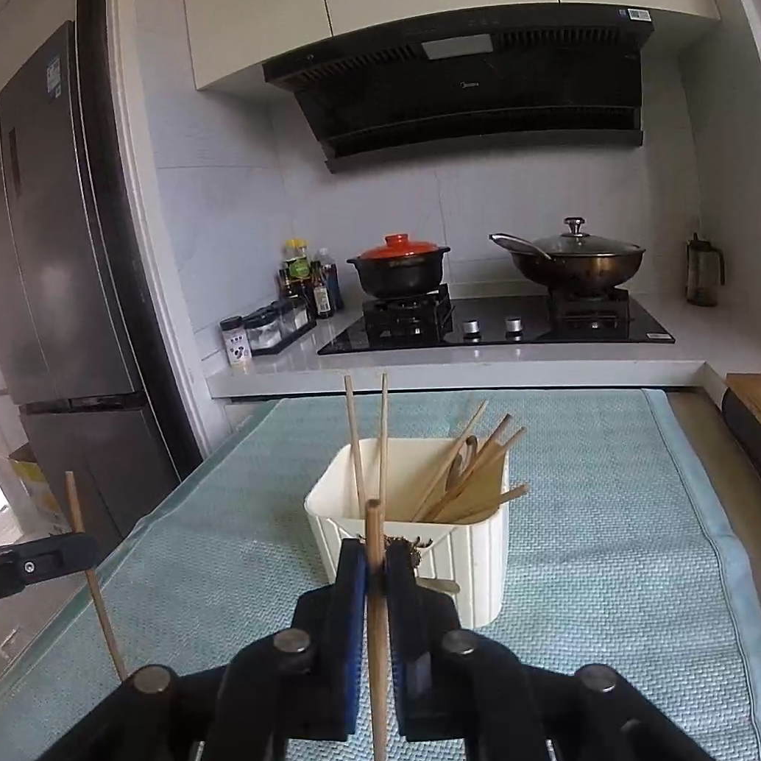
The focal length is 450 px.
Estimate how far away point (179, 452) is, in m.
1.05
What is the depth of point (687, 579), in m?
0.35
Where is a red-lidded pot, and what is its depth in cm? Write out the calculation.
Location: (402, 268)
Opposite edges: (356, 269), (442, 261)
Apparent size = sqrt((442 - 356)^2 + (269 - 261)^2) = 86 px
Physical size ≈ 20.4 cm
Depth = focal length * physical size / apparent size = 450 * 20.4 / 86 = 106.7 cm
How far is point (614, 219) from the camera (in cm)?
104.3
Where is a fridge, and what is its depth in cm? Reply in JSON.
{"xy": [38, 252], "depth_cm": 92.0}
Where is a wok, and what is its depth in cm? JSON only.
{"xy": [586, 266], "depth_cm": 80.0}
